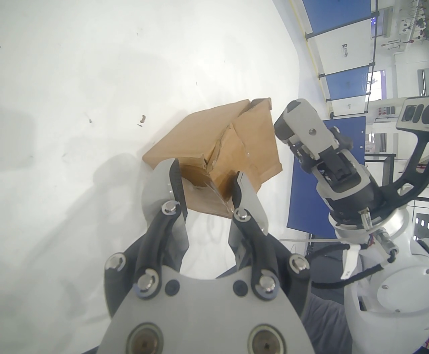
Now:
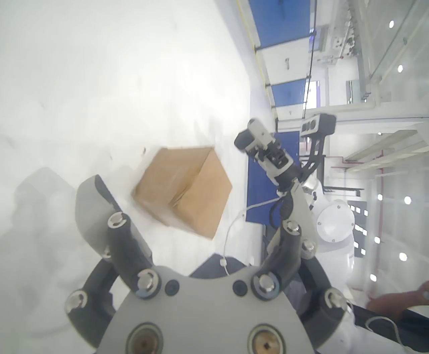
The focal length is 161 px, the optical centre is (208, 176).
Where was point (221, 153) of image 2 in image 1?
hidden
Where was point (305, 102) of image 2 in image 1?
[368, 93]
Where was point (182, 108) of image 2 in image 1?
[203, 75]
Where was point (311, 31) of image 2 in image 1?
[372, 10]
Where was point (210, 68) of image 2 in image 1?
[245, 33]
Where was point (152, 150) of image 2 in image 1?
[156, 121]
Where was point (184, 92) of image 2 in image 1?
[207, 55]
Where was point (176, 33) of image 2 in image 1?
out of view
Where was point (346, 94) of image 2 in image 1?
[418, 85]
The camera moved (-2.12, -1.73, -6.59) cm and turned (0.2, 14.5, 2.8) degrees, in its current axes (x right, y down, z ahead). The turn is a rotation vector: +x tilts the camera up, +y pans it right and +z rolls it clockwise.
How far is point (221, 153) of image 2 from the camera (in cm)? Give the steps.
Same point in image 1: hidden, so can't triangulate
Depth by eye ≈ 40.8 cm
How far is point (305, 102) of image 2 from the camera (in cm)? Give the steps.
Same point in image 1: (368, 93)
Lens distortion: too large to triangulate
Depth by eye ≈ 459.2 cm
